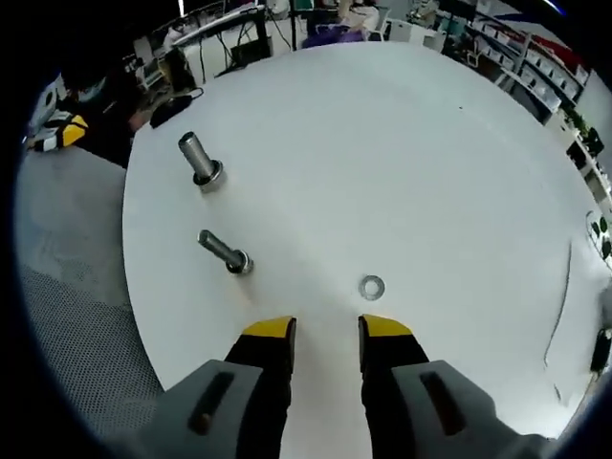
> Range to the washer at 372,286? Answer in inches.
I'd estimate 5.8 inches.
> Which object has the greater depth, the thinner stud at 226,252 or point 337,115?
Point 337,115 is further away.
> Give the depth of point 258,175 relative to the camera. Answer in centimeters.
The depth is 20.2 centimeters.
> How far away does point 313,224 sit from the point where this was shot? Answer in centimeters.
Maybe 17.4 centimeters.
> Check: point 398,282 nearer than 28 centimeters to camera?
yes
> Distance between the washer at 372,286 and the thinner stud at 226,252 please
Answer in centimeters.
That's roughly 10.9 centimeters.
